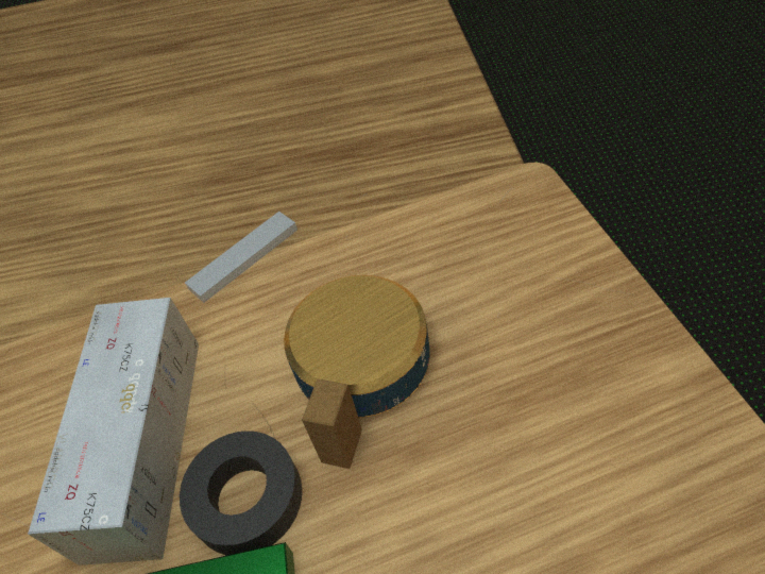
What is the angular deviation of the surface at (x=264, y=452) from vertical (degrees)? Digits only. 90
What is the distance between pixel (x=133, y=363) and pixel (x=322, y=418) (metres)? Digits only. 0.117
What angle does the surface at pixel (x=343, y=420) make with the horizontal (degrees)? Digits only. 90
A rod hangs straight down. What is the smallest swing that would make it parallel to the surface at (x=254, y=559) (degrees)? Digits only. 90
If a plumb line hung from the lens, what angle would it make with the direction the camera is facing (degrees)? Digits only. 39
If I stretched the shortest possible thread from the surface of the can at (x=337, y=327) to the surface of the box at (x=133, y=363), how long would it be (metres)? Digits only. 0.065
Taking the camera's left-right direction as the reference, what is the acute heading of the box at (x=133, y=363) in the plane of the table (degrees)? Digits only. 88
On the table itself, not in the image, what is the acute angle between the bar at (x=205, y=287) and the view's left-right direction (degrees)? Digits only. 46
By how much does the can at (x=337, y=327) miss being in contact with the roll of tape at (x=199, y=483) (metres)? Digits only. 0.033
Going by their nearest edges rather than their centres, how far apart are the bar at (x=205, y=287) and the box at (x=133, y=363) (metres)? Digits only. 0.035
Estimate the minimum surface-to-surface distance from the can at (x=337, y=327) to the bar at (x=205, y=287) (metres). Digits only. 0.075
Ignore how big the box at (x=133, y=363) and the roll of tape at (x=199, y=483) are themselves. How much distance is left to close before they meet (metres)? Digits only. 0.011
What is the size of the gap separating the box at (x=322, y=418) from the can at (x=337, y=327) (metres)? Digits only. 0.004
